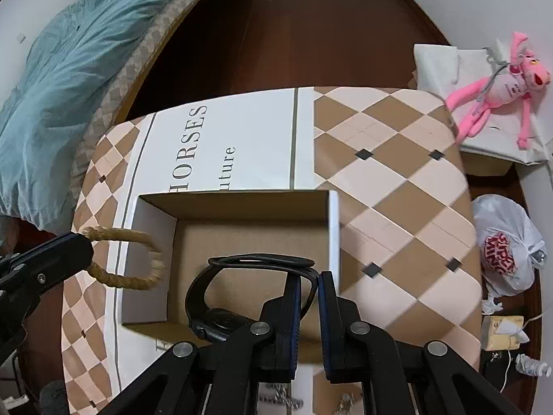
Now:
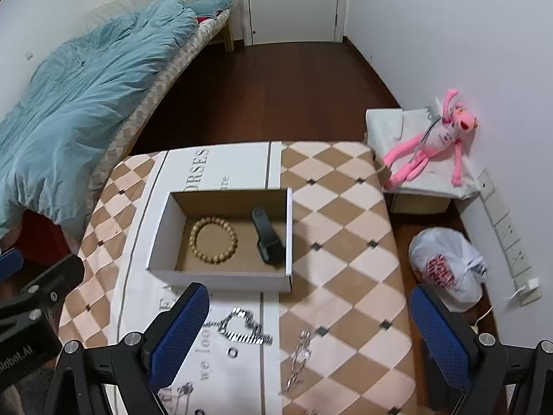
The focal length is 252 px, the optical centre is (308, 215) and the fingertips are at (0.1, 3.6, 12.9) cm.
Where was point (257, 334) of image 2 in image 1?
[283, 397]
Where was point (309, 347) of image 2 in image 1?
[350, 413]
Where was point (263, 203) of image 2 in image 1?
[290, 205]
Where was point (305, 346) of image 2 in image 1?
[345, 411]
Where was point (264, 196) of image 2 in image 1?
[293, 198]
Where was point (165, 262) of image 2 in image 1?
[147, 310]
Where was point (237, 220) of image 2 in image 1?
[253, 223]
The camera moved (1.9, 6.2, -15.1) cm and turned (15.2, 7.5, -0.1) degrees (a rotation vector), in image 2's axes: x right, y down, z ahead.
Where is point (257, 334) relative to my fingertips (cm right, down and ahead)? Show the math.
Same point in image 1: (283, 397)
Lens distortion: too large to triangulate
Depth by eye ≈ 28.4 cm
Right of the camera ≈ -6.4 cm
Down from the camera ≈ 14.9 cm
From the fingertips = (right, down, depth) − fingertips = (-6.4, 14.9, 28.4) − (0.1, 3.6, 12.9) = (-6.5, 11.3, 15.5) cm
Between the fingers? no
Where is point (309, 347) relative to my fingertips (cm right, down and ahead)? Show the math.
Same point in image 1: (350, 413)
Lens distortion: too large to triangulate
Depth by eye ≈ 27.8 cm
Right of the camera ≈ 0.1 cm
Down from the camera ≈ 16.3 cm
From the fingertips = (right, down, depth) − fingertips = (0.1, 16.3, 27.8) − (0.1, 3.6, 12.9) = (0.0, 12.7, 14.9) cm
Between the fingers? no
